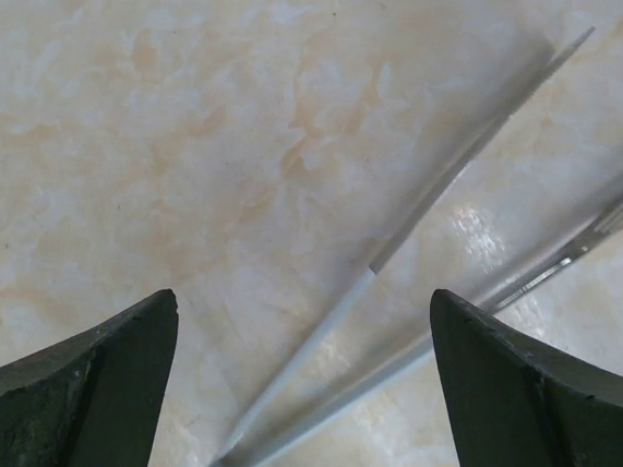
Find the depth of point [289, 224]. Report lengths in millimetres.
257

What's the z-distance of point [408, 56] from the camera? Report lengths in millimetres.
246

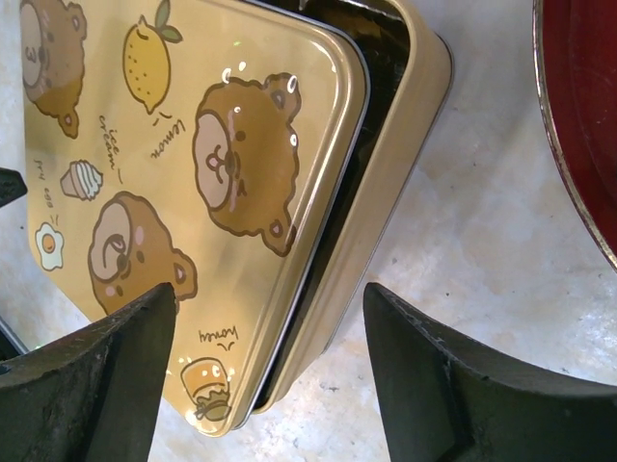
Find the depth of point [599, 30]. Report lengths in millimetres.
148

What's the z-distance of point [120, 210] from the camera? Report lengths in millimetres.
194

